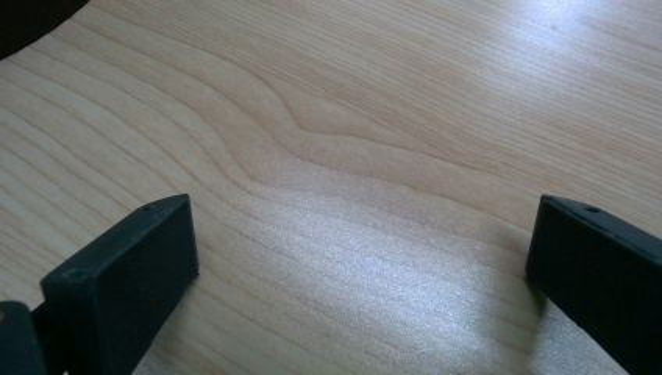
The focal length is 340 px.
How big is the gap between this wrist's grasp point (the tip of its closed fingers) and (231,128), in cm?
5.1

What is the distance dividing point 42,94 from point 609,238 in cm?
17.7

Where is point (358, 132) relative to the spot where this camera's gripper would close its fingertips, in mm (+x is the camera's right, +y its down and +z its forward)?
(1, -26, 5)

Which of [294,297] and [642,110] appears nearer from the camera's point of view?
[294,297]

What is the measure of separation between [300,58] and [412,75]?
0.044 metres

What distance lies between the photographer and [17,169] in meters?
0.111

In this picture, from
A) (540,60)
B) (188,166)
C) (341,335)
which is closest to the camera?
(341,335)

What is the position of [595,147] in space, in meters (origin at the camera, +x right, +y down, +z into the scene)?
(0.090, -0.013, 0.114)

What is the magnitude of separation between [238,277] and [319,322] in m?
0.026

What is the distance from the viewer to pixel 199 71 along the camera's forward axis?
0.130 meters

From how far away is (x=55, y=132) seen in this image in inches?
4.63

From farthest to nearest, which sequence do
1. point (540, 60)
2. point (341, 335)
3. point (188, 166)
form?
point (540, 60)
point (188, 166)
point (341, 335)

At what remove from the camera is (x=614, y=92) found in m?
0.124

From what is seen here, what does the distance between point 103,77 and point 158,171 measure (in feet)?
0.167

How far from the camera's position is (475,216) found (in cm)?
10.4

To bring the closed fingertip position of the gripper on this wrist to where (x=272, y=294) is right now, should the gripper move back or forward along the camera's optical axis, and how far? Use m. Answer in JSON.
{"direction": "back", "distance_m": 0.018}

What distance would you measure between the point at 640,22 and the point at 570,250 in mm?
131

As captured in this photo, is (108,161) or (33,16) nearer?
(108,161)

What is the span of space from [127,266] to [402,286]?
6.7 centimetres

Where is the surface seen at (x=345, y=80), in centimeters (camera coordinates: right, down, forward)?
(0.6, -4.0, 12.7)

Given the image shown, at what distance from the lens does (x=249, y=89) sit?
0.126 metres

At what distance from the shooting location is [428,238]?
0.101 metres

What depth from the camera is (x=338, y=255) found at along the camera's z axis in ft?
0.323

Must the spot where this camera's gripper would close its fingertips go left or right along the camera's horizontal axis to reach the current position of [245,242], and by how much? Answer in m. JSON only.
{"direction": "left", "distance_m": 0.034}

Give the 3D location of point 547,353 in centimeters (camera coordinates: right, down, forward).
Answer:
(5.6, 4.3, 8.7)

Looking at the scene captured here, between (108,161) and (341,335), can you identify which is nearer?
(341,335)

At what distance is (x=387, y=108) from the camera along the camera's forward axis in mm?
122
